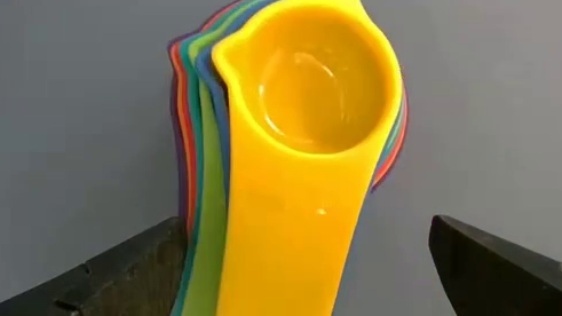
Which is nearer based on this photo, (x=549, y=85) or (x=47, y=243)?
(x=47, y=243)

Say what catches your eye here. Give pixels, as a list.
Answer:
- measuring cups (302, 141)

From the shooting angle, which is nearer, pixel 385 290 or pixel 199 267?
pixel 199 267

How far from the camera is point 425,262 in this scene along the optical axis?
0.18 m

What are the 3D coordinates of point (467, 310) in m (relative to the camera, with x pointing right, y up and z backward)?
(0.046, -0.038, -0.090)

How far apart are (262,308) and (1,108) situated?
0.16 m

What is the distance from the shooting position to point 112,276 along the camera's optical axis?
6.8 cm

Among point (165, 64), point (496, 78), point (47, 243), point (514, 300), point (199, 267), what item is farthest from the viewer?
point (496, 78)

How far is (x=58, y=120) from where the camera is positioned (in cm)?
17.6

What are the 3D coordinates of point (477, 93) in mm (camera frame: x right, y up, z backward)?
(109, 36, -207)

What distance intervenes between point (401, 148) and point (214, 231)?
4.88 inches

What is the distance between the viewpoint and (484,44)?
21.5 centimetres

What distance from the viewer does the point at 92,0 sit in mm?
191

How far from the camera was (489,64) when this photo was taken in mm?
212

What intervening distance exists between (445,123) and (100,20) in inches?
7.32

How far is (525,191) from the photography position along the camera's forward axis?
197 millimetres

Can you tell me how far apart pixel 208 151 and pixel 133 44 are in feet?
0.40

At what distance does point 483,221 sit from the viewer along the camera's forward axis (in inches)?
7.52
